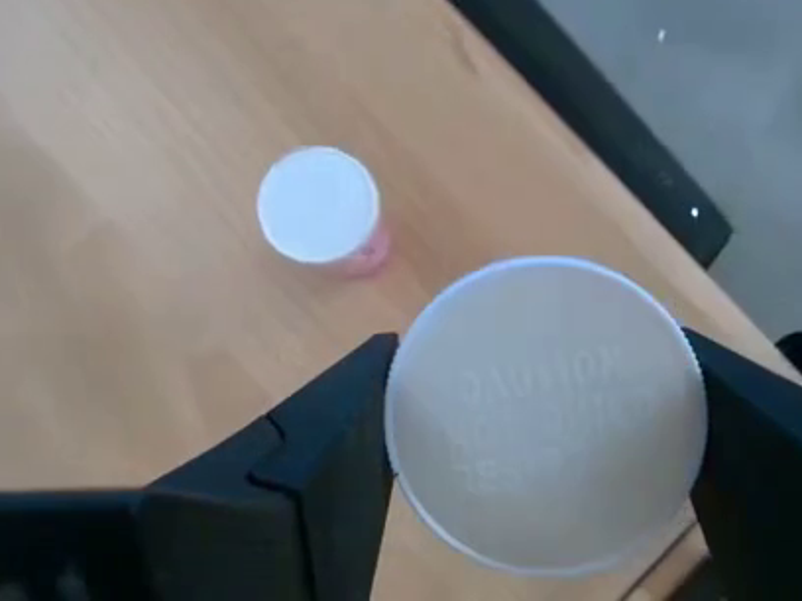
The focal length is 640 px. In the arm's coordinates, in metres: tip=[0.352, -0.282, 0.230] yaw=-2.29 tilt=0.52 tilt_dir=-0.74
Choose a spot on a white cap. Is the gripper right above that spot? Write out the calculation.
White cap: pixel (547, 409)
Where the gripper would land: (539, 356)
Gap right in the picture ≈ -0.002 m
Gap up in the picture ≈ -0.007 m
Picture right, in the arm's axes = (cos(yaw), sin(yaw)) = (cos(-2.29), sin(-2.29)) = (-0.659, -0.752)
Picture up, in the arm's axes = (-sin(yaw), cos(yaw)) = (0.752, -0.659)
Move = gap right × picture right + gap up × picture up = -0.002 × (-0.659, -0.752) + (-0.007) × (0.752, -0.659) = (-0.004, 0.006) m
New position = tip + move = (0.352, -0.282) + (-0.004, 0.006) = (0.348, -0.276) m
Length of the move = √((-0.004)² + 0.006²) = 0.007 m
Lined up (within 0.02 m)? 0.007 < 0.02, so yes
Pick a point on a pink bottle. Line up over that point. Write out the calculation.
Pink bottle: pixel (319, 207)
Where the gripper would land: (539, 356)
Gap right in the picture ≈ -0.045 m
Gap up in the picture ≈ 0.032 m
Picture right, in the arm's axes = (cos(yaw), sin(yaw)) = (cos(-2.29), sin(-2.29)) = (-0.659, -0.752)
Picture up, in the arm's axes = (-sin(yaw), cos(yaw)) = (0.752, -0.659)
Move = gap right × picture right + gap up × picture up = -0.045 × (-0.659, -0.752) + 0.032 × (0.752, -0.659) = (0.054, 0.013) m
New position = tip + move = (0.352, -0.282) + (0.054, 0.013) = (0.406, -0.269) m
Length of the move = √(0.054² + 0.013²) = 0.056 m
Lined up before moving (within 0.02 m)? 0.056 ≥ 0.02, so no
